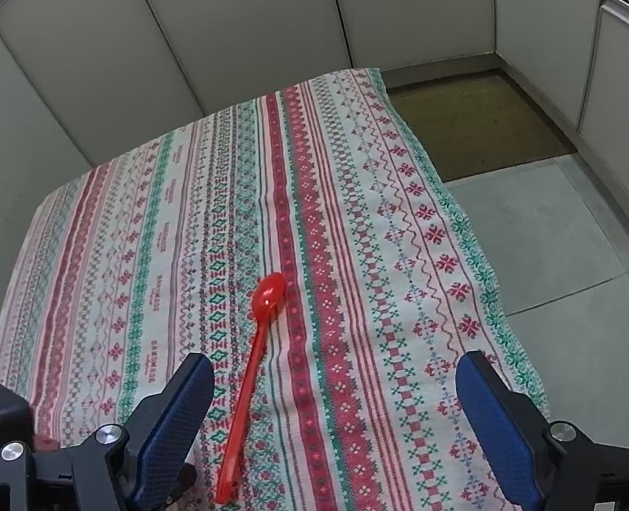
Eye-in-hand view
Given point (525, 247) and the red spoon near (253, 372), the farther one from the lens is point (525, 247).
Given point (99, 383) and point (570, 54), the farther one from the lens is point (570, 54).
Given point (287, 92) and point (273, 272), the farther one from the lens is point (287, 92).
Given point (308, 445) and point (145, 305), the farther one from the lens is point (145, 305).
